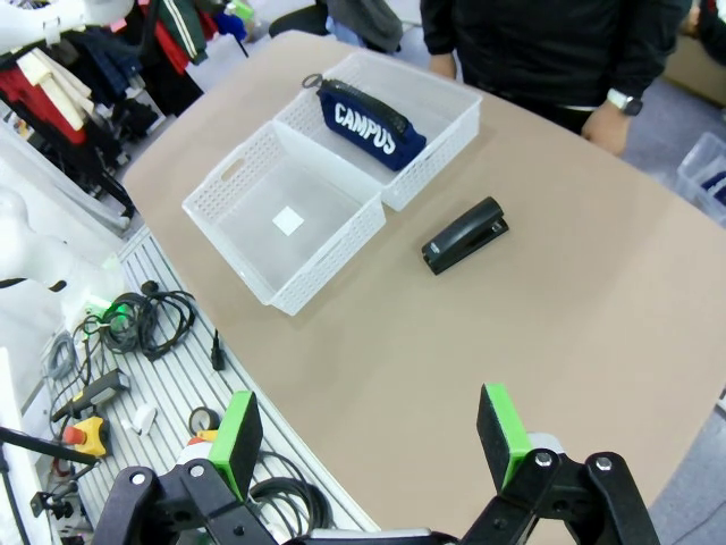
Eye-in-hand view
the stapler at pixel [465, 235] distance from viewpoint: 50 cm.
pixel [334, 59] z-depth: 83 cm.
pixel [132, 228] distance from viewpoint: 225 cm.
pixel [701, 170]/pixel [423, 370] closer to camera: Pixel [423, 370].
